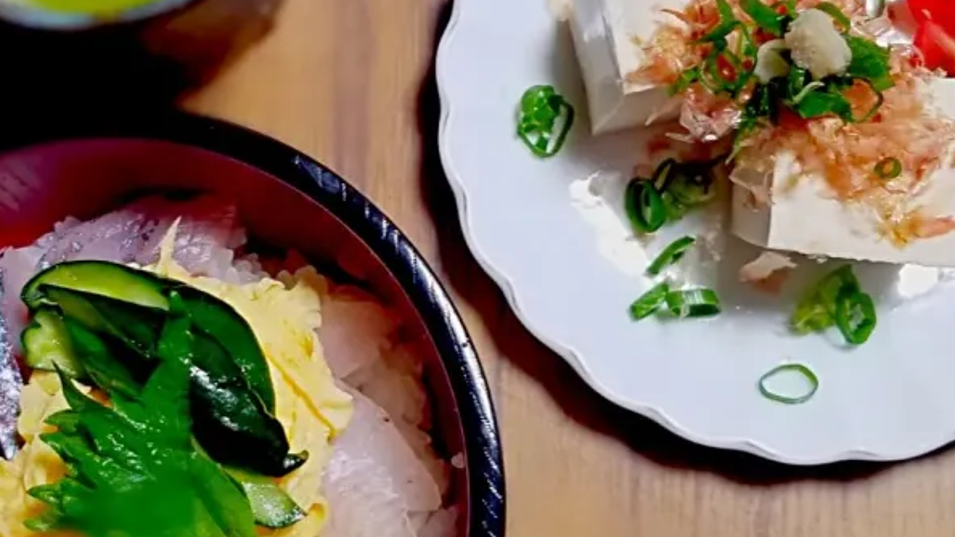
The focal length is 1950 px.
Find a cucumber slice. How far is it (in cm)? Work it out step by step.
Location: (158, 299)
Endpoints: (45, 270), (267, 360)
Size in the image = sqrt((267 - 45)**2 + (360 - 270)**2) = 240 px
Physical size ~ 4.5 cm
Distance = focal length * physical size / size in the image = 1950 * 4.5 / 240 = 36.6 cm
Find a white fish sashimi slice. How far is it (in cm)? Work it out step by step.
Location: (148, 233)
Endpoints: (44, 243), (241, 229)
Size in the image = sqrt((241 - 44)**2 + (243 - 229)**2) = 197 px
Physical size ~ 3.9 cm
Distance = focal length * physical size / size in the image = 1950 * 3.9 / 197 = 38.6 cm
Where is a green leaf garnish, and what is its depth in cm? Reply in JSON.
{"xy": [148, 479], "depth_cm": 35.9}
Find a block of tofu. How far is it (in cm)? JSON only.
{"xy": [849, 221], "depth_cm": 38.5}
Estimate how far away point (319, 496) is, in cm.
37.4
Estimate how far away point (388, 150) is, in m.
0.40
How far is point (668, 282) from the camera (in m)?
0.40
